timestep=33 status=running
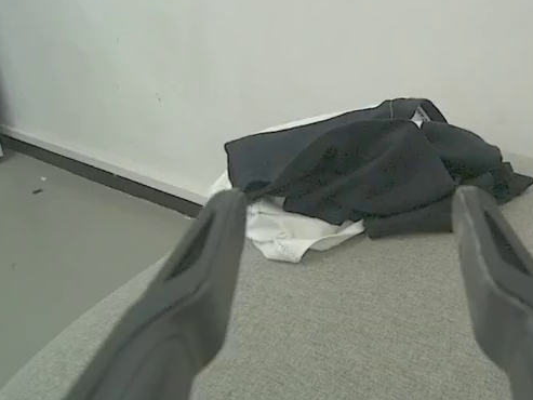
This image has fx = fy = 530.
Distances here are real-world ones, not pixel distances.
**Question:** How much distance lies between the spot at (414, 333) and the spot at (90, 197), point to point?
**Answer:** 1.111 m.

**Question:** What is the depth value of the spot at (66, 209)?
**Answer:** 1.280 m.

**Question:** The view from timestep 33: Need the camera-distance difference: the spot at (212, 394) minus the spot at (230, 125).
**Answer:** -0.703 m.

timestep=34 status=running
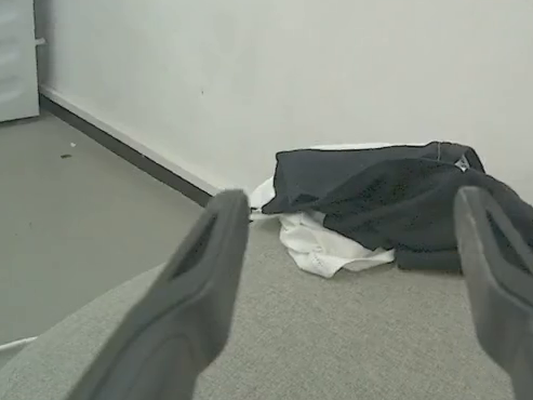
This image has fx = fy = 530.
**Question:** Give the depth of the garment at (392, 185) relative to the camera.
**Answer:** 0.412 m.

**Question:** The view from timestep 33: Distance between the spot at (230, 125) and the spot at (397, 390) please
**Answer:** 0.783 m.

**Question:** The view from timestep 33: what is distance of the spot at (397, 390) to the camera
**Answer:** 0.289 m.

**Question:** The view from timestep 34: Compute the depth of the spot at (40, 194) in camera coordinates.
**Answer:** 1.228 m.

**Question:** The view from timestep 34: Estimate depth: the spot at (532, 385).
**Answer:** 0.065 m.

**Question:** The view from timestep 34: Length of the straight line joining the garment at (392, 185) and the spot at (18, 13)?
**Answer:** 1.269 m.

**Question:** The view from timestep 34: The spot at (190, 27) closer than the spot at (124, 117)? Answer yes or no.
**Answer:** Yes.

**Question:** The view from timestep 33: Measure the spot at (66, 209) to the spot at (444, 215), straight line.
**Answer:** 1.055 m.

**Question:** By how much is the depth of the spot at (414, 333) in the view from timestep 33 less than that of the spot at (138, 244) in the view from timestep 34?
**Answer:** 0.760 m.

